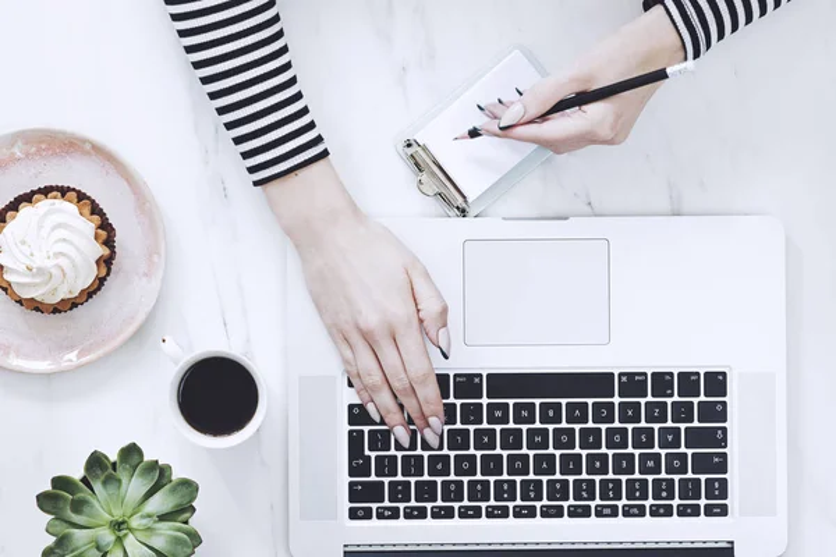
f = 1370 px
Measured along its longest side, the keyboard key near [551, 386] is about 3.6 in.
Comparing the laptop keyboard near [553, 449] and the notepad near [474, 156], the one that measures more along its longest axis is the laptop keyboard.
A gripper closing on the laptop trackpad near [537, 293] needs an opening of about 4.0 in.
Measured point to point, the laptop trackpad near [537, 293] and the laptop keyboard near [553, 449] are 4.4 in apart.
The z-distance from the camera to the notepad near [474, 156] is 38.6 in.
